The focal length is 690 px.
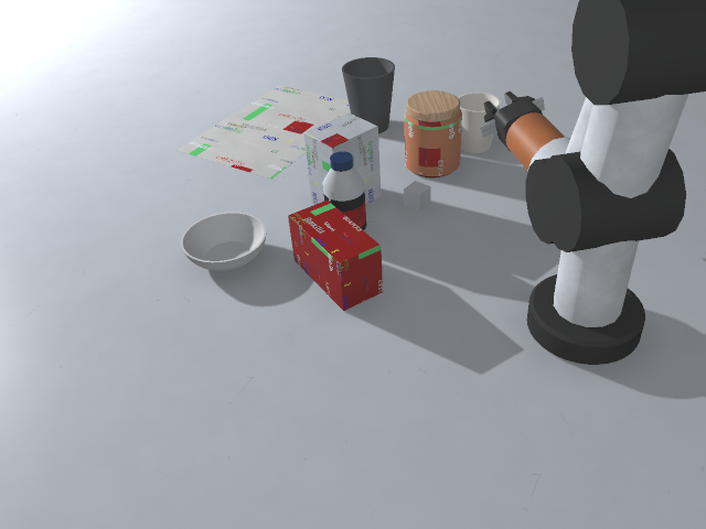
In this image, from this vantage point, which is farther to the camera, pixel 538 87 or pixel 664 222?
pixel 538 87

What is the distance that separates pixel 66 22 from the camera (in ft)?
5.802

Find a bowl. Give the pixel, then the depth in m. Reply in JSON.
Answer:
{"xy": [224, 240], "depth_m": 0.975}

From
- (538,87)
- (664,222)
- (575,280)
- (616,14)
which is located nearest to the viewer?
(616,14)

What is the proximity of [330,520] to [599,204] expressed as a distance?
15.18 inches

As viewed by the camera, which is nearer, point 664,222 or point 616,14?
point 616,14

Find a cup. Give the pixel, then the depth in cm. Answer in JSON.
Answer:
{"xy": [473, 120], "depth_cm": 109.0}

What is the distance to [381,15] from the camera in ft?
5.501

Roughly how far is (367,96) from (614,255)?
58.5 centimetres

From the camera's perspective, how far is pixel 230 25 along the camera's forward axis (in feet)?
5.517

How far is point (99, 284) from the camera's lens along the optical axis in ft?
3.027

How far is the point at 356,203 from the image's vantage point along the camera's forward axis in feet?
3.019

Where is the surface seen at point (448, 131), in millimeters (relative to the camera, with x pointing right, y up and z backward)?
(144, 200, -1030)

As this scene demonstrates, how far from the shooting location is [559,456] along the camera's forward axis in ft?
2.191

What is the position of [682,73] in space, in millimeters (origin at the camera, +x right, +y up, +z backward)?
(259, 151, -535)

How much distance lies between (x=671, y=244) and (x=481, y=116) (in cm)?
34.8

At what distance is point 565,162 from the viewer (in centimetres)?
65.6

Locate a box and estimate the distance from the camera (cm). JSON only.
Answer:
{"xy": [343, 140], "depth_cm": 94.6}

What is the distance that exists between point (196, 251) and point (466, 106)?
508mm

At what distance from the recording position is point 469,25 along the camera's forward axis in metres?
1.591
